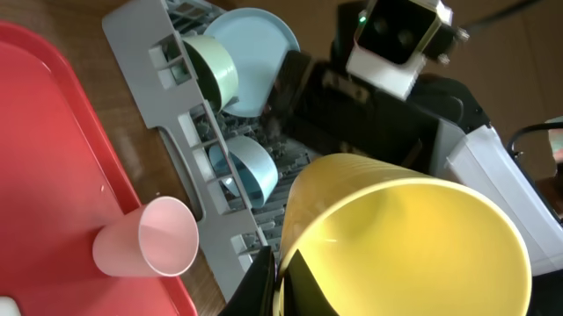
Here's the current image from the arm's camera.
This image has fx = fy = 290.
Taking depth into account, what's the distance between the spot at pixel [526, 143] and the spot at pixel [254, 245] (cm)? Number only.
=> 76.6
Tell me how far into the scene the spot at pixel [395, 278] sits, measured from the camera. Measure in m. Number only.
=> 0.121
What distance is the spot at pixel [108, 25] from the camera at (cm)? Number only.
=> 38.2
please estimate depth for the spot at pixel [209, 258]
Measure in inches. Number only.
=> 16.9
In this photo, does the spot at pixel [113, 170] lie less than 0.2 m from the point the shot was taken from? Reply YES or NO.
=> NO.
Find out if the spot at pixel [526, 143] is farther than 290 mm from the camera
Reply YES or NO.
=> YES.
